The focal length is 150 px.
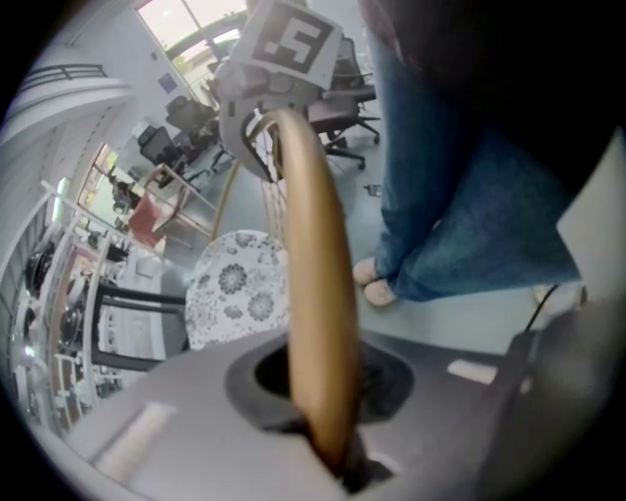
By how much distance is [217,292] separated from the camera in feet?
1.238

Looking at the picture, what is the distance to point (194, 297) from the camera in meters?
0.378

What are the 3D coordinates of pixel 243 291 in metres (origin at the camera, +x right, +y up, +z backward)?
(-0.186, -0.111, -0.361)

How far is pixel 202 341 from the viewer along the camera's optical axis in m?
0.316

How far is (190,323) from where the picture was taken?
342 millimetres

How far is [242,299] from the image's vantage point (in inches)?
13.94

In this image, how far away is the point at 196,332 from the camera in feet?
1.087

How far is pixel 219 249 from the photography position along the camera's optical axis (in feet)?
1.346

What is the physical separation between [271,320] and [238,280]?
5.96 inches

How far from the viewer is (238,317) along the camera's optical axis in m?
0.339

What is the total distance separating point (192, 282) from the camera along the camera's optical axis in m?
0.395

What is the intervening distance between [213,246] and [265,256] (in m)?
0.205

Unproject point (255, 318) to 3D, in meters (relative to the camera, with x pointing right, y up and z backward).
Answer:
(-0.139, -0.168, -0.324)

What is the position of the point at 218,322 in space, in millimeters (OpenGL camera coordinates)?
(-262, -203, -343)

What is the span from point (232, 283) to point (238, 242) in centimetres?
11.9

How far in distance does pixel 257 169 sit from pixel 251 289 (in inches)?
11.46
